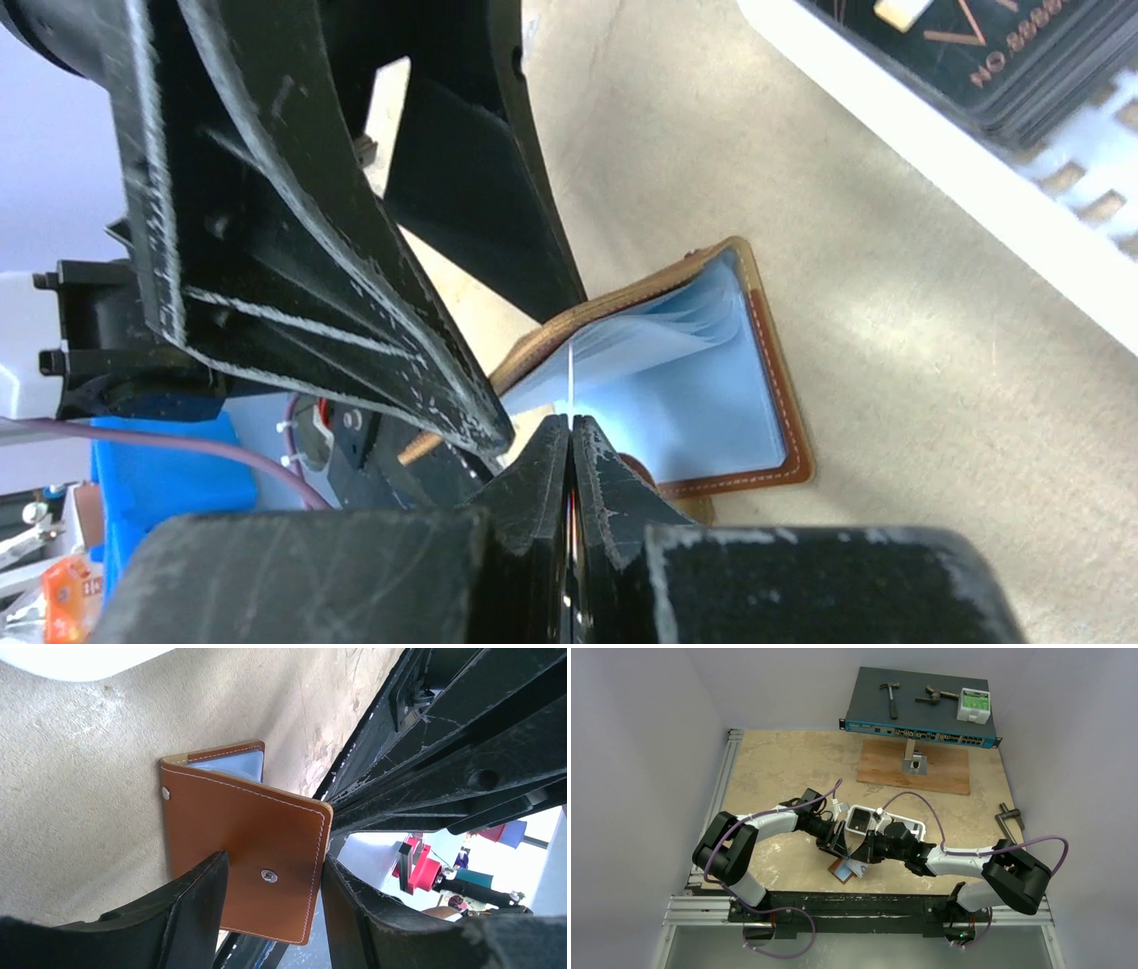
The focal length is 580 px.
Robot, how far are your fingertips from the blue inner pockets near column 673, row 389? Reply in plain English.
About 6.2 cm.
